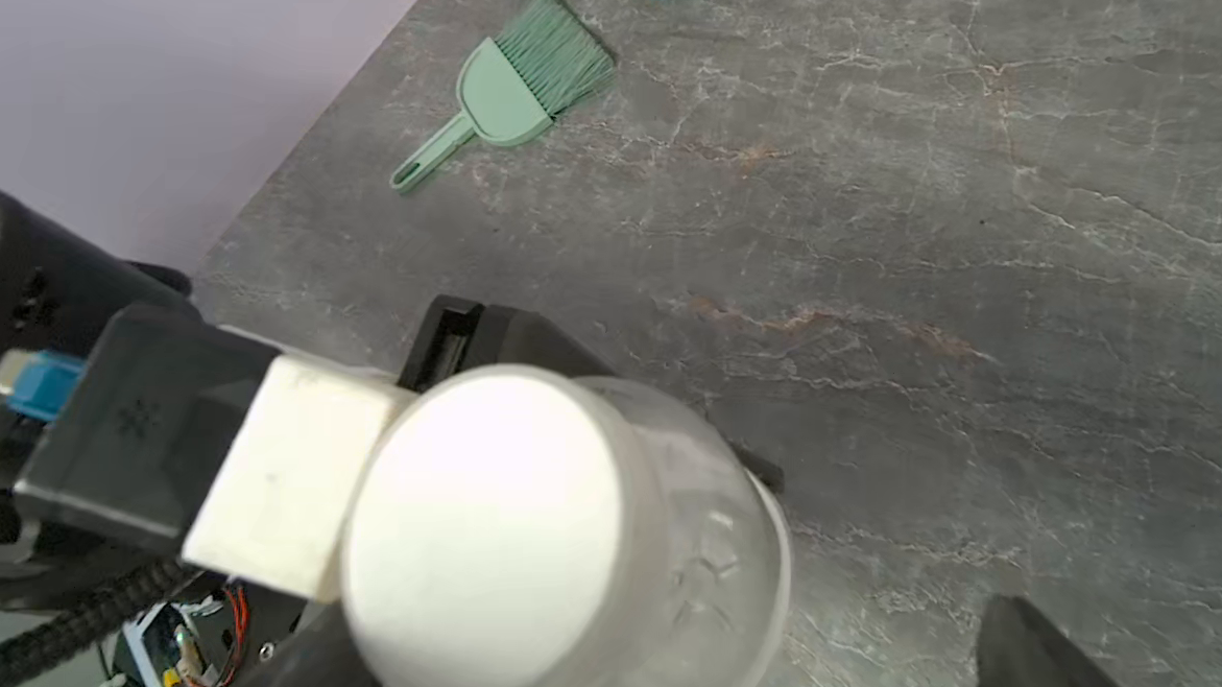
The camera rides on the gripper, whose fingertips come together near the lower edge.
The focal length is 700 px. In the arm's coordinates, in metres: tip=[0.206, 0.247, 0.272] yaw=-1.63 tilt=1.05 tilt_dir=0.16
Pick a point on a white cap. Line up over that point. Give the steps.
White cap: at (488, 537)
Where the gripper would land: (752, 660)
Error right in the image ≈ -0.017 m
Error up in the image ≈ 0.011 m
Image right, in the arm's axes = (cos(yaw), sin(yaw)) = (cos(-1.63), sin(-1.63)) = (-0.059, -0.998)
Image up, in the arm's axes = (-sin(yaw), cos(yaw)) = (0.998, -0.059)
Move = error right × image right + error up × image up = -0.017 × (-0.059, -0.998) + 0.011 × (0.998, -0.059) = (0.012, 0.016) m
Goal = tip + move = (0.206, 0.247) + (0.012, 0.016) = (0.218, 0.263) m
Length of the move = √(0.012² + 0.016²) = 0.02000 m
Lined up already (within 0.02 m)? 0.02000 ≥ 0.02, so no
